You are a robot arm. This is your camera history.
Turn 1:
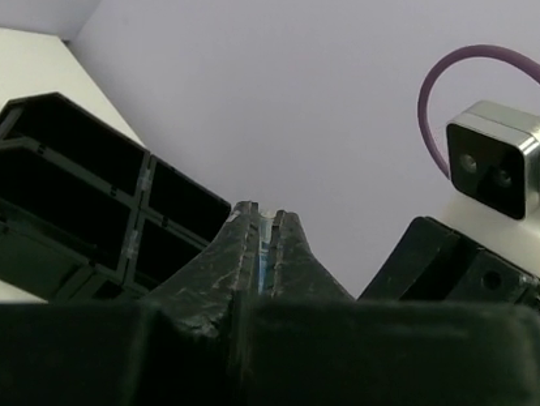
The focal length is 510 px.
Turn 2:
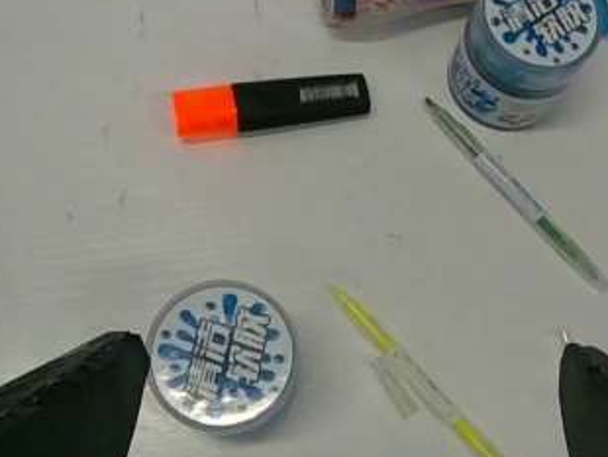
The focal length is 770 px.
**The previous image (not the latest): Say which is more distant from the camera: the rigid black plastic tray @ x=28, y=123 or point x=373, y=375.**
the rigid black plastic tray @ x=28, y=123

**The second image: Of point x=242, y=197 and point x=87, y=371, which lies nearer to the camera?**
point x=87, y=371

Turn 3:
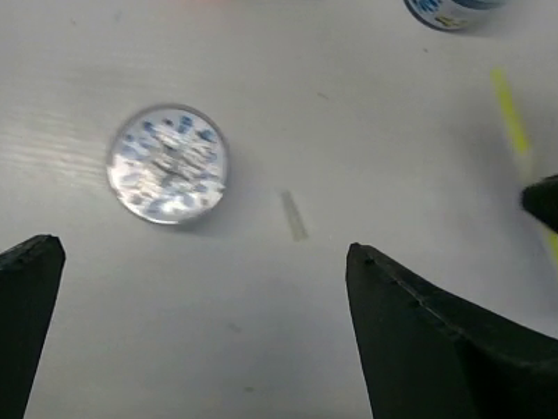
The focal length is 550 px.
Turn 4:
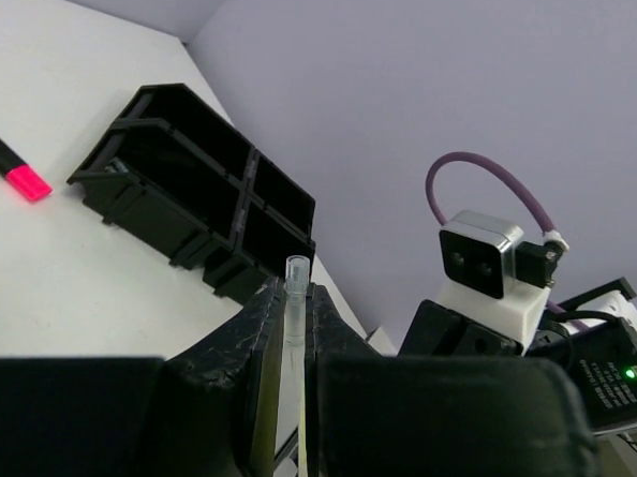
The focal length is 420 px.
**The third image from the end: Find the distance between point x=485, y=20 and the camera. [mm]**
373 millimeters

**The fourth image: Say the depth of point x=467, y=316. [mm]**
247 millimeters

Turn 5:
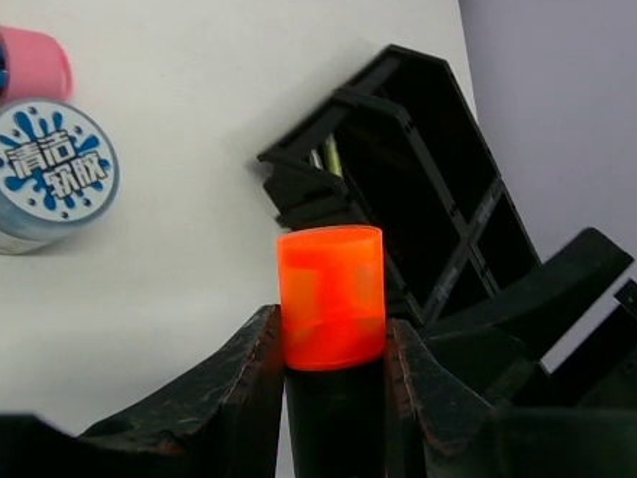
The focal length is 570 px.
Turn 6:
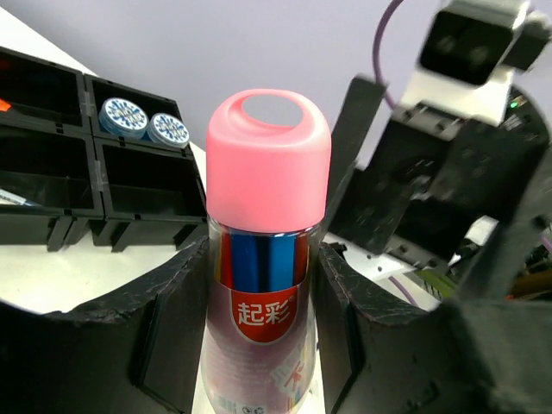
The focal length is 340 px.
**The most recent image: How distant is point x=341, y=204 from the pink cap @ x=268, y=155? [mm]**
127 millimeters

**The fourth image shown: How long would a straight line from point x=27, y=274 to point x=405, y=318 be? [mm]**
625 millimeters

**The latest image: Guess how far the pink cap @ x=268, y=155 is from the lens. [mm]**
104 millimeters

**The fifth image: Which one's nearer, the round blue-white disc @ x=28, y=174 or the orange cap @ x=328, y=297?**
the orange cap

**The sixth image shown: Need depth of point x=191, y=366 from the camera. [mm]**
113 millimeters

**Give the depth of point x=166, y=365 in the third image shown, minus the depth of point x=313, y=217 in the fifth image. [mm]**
-107 millimeters

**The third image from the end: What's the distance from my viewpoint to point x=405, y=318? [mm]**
808 millimeters

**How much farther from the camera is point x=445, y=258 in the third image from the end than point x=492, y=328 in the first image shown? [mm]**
223 millimeters

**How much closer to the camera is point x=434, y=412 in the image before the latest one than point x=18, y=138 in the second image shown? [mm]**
338 millimeters

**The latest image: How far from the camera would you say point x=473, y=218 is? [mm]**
201 millimeters

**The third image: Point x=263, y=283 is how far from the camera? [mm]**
352 millimeters

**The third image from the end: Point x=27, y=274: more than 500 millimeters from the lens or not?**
no

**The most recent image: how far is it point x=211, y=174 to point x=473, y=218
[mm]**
166 millimeters

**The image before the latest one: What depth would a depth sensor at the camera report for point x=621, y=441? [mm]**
32 millimeters

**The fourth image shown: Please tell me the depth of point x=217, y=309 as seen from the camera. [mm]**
529 millimeters

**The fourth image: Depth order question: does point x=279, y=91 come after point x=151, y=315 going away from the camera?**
yes

